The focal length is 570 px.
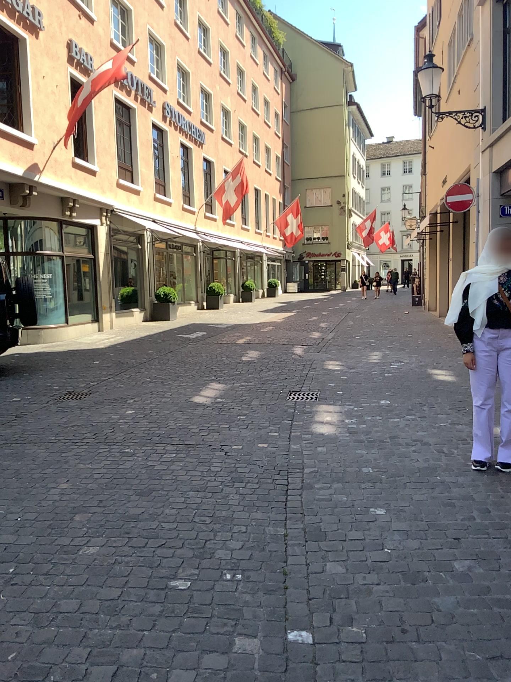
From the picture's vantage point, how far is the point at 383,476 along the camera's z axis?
3873 millimetres

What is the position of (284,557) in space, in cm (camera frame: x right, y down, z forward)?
(14, 107, 281)

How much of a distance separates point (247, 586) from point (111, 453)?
2256 millimetres

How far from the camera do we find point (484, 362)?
381 cm

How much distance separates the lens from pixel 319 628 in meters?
2.21

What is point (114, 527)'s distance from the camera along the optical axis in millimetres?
3117

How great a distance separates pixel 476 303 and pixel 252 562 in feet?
7.43

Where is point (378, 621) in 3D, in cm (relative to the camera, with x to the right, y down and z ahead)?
(48, 111, 225)

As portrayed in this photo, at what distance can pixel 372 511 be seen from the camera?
332 centimetres

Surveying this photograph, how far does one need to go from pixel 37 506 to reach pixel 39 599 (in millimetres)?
1117

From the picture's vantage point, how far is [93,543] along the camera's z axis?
2.93 metres

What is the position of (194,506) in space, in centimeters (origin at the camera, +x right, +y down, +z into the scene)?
(-38, 101, 343)

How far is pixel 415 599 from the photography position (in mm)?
2391

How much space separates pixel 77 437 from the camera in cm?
497

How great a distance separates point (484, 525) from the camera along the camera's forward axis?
10.1ft

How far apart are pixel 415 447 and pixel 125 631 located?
2.88m

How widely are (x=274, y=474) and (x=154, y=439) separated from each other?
132 cm
